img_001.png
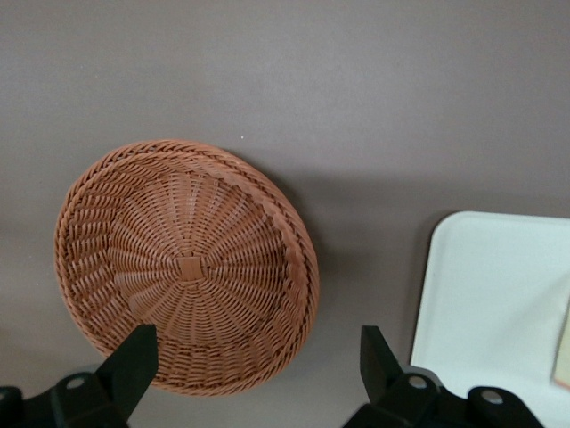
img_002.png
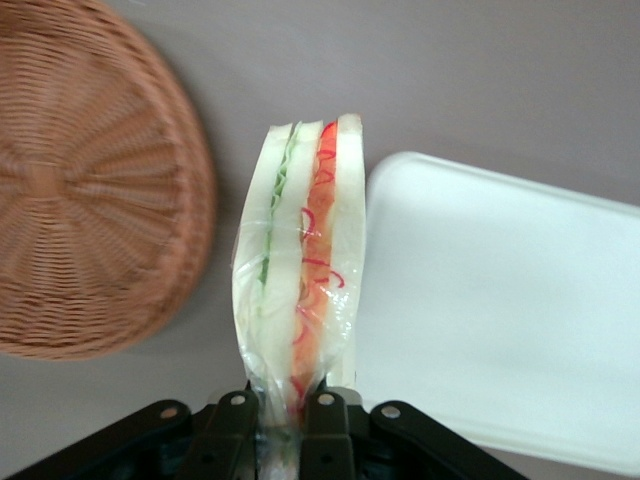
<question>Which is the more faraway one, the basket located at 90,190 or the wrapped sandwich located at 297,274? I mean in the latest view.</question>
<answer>the basket</answer>
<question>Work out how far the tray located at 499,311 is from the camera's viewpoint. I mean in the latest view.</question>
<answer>36.7 centimetres</answer>
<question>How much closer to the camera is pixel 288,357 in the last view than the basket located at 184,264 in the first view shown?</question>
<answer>27.1 centimetres</answer>
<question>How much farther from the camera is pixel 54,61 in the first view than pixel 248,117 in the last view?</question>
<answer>6.1 centimetres</answer>
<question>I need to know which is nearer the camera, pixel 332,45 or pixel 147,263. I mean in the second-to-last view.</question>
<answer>pixel 332,45</answer>
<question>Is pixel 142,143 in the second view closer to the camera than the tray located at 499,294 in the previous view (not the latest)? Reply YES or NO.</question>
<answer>YES</answer>
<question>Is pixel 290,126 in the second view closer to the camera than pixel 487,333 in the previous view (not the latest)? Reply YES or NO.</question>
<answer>YES</answer>
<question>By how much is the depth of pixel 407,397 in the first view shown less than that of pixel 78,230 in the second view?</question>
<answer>23.6 centimetres</answer>
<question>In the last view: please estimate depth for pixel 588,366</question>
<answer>38.2 centimetres</answer>
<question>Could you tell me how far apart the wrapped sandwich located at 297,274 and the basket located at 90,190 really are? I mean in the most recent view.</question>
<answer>26.6 centimetres</answer>
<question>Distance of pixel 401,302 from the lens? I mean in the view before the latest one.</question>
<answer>39.9 centimetres</answer>
